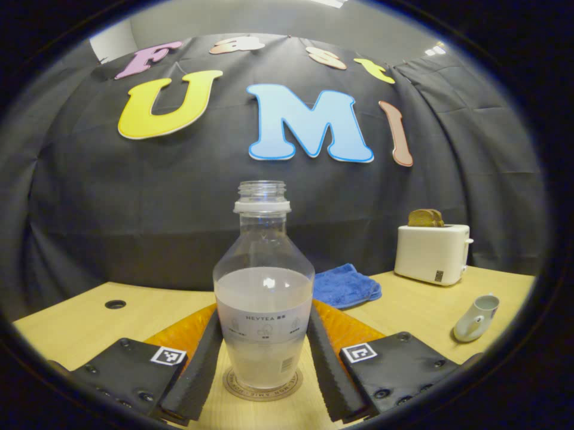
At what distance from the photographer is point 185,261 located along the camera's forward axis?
1.400 ft

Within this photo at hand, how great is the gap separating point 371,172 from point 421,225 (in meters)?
0.24

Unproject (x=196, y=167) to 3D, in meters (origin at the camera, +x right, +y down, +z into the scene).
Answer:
(-0.226, -0.140, 0.432)

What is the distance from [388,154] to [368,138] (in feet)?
0.33

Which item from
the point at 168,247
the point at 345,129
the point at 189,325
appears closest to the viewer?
the point at 189,325

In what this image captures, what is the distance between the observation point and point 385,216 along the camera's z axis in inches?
22.34

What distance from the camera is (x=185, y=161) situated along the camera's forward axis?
425 millimetres

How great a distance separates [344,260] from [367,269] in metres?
0.10

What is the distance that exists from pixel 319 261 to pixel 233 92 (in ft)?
2.09

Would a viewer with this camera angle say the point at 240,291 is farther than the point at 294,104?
No

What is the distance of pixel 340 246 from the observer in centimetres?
52.6

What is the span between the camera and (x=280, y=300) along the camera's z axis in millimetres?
91

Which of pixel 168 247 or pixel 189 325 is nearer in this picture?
pixel 189 325

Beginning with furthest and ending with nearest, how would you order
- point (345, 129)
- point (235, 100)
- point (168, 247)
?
point (345, 129) → point (235, 100) → point (168, 247)

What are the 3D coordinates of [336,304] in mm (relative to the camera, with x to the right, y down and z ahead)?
(112, 213, 354)

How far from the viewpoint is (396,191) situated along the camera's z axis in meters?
0.58

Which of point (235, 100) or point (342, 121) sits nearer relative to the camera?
point (235, 100)

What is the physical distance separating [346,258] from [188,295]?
460 millimetres

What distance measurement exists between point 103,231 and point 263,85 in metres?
0.72

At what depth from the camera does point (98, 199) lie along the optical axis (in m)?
0.35

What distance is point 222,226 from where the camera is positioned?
17.52 inches

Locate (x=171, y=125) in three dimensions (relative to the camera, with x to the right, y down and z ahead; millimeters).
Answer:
(-319, -301, 417)

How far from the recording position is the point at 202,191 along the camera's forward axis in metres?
0.43
